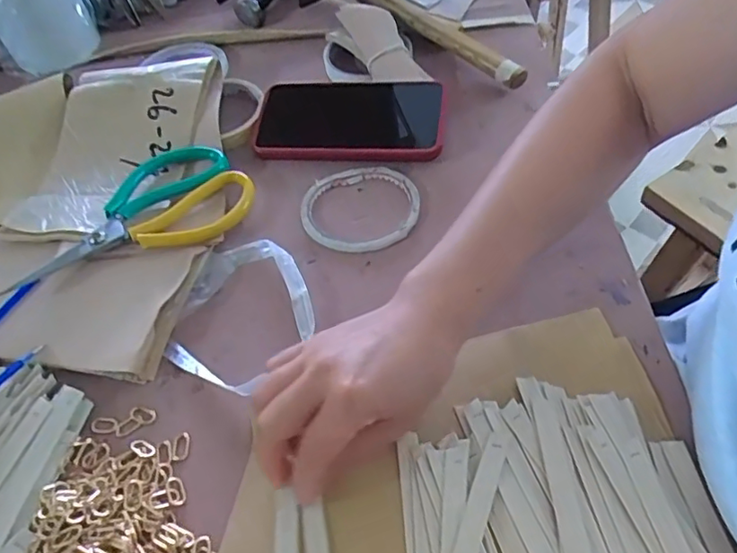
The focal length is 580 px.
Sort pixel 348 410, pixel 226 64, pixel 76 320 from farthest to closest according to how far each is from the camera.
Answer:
pixel 226 64 → pixel 76 320 → pixel 348 410

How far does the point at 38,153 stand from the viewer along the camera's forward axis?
0.569m

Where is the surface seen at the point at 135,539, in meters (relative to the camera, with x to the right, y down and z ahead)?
(-0.129, 0.146, 0.327)

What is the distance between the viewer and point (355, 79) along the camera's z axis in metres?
0.528

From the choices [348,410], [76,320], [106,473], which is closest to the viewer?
[348,410]

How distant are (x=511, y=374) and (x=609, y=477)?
8.2cm

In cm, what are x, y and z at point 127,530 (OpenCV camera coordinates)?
(-13.4, 14.2, 32.9)

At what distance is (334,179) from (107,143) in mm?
203

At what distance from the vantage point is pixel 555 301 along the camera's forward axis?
39.9 centimetres

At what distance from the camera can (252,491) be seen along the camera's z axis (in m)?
0.341

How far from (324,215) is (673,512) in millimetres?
309

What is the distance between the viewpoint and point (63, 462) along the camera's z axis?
14.23 inches

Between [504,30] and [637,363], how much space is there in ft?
1.196

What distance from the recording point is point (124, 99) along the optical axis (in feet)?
1.726

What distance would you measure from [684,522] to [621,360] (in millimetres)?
102

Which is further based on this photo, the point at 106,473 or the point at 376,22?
the point at 376,22

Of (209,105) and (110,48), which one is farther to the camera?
(110,48)

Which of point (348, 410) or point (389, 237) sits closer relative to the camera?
point (348, 410)

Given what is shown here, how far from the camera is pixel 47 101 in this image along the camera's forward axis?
53.8 cm

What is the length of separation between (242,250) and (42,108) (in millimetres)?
258

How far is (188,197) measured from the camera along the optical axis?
0.463m

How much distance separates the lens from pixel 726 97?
0.328m

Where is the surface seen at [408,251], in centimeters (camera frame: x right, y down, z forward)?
(3.1, -1.9, 43.8)
